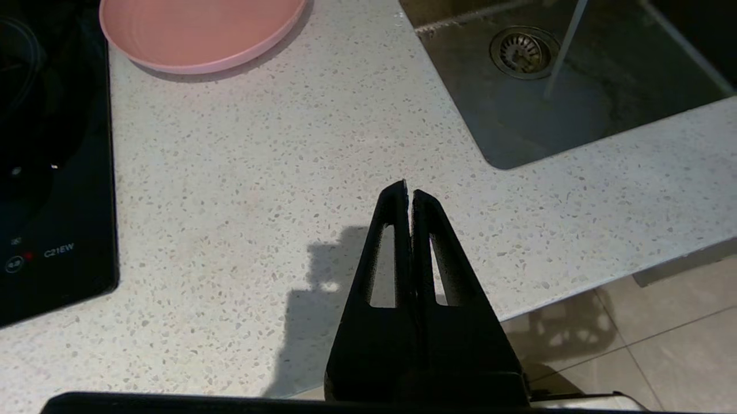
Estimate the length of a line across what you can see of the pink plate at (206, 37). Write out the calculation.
True size ≈ 15.3 cm
Opposite edges: (106, 37), (284, 37)
Size in the image = 284 - 106 = 178 px
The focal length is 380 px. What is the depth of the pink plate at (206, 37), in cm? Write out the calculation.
Depth = focal length * true size / size in the image = 380 * 15.3 / 178 = 32.7 cm
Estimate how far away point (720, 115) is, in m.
0.304
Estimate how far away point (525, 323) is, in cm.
102.6
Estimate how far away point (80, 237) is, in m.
0.279
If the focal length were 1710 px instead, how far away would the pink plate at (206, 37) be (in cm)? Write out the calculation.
Depth = focal length * true size / size in the image = 1710 * 15.3 / 178 = 147.0 cm
